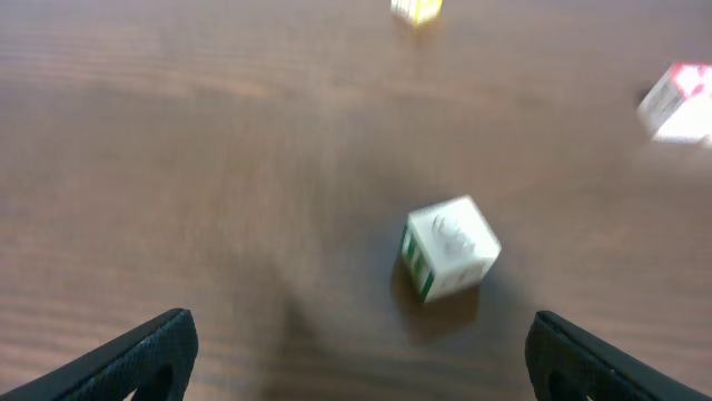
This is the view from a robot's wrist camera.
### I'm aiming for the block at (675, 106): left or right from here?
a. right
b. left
a.

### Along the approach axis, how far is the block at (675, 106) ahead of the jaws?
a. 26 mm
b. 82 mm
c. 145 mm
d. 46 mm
c.

